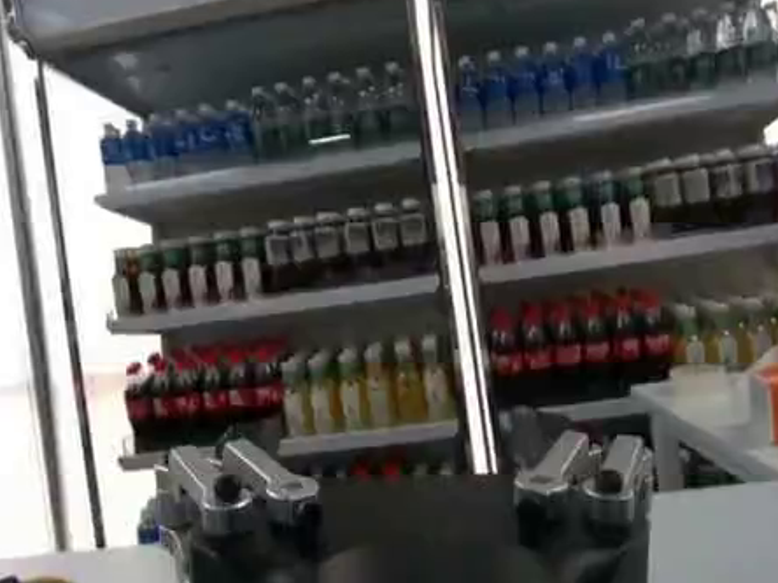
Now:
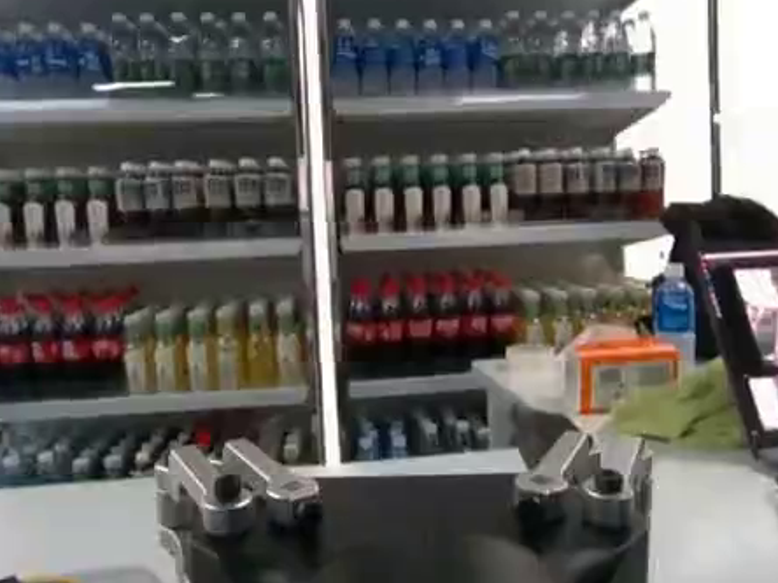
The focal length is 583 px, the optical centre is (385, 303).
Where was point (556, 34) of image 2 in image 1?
[688, 34]
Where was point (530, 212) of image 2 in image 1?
[677, 224]
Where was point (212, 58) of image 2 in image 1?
[342, 114]
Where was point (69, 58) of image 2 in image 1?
[217, 134]
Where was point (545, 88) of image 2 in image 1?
[680, 92]
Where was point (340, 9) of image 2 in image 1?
[459, 48]
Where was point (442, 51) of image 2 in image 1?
[565, 71]
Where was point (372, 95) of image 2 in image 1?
[497, 126]
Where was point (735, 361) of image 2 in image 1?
out of view
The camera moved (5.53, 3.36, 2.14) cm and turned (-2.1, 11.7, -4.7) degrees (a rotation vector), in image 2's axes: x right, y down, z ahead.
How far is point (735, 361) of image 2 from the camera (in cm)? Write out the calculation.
Match in image 1: out of view, so can't triangulate
Estimated depth ≈ 65.8 cm
